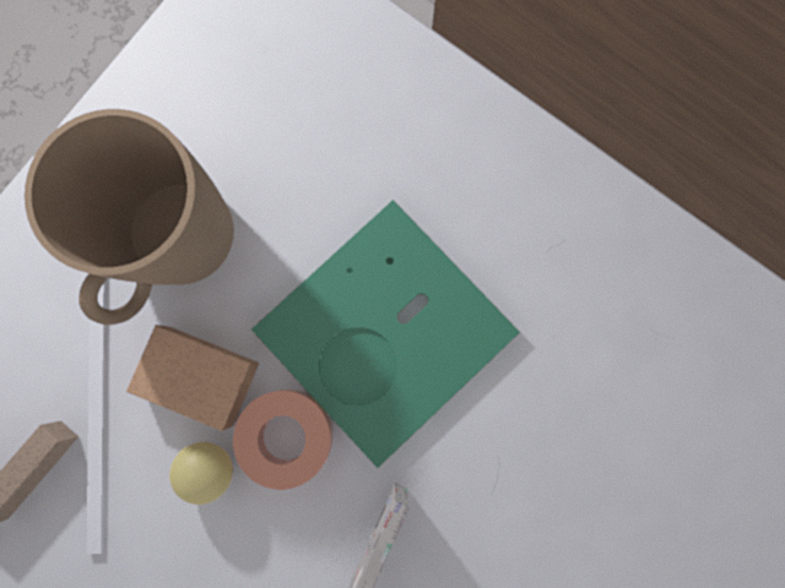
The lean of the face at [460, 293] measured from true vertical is 90°.
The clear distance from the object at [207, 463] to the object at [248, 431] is 0.4 centimetres.
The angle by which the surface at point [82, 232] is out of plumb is 4°.
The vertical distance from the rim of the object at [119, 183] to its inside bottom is 10.7 centimetres.
